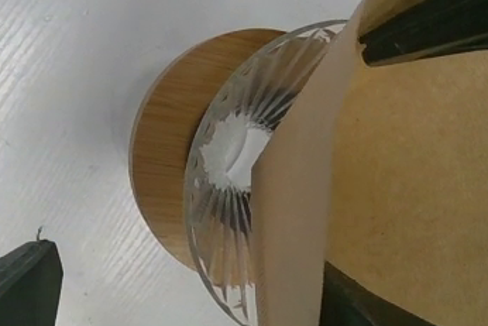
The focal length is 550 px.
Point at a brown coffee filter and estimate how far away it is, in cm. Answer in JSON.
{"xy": [446, 178], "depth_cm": 14.4}
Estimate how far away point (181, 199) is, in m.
0.212
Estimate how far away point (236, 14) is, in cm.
34.7
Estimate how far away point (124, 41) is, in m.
0.333
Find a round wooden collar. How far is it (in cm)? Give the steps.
Pixel: (174, 107)
Opposite edges: (151, 230), (225, 34)
Span in the image = √((225 − 151)² + (230 − 34)²) = 210 px
True span ≈ 7.7 cm
Distance = focal length × true span / span in the image = 550 × 7.7 / 210 = 20.2 cm
